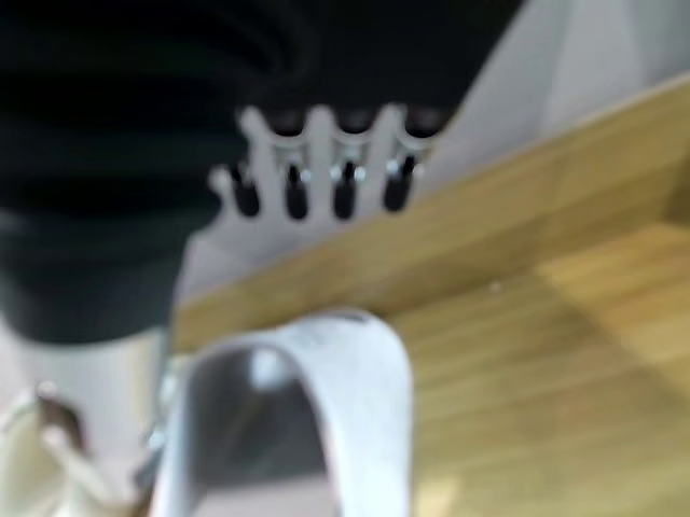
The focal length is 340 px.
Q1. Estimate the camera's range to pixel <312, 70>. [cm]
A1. Approx. 6.5cm.

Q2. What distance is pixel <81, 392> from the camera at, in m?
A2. Approx. 0.085m.

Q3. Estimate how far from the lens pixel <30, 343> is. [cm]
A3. Approx. 7.1cm.

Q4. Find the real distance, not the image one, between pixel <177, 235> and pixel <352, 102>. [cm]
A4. Approx. 4.6cm.

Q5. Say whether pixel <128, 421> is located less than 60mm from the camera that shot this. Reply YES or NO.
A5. NO.

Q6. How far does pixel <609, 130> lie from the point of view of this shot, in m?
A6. Approx. 0.266m.

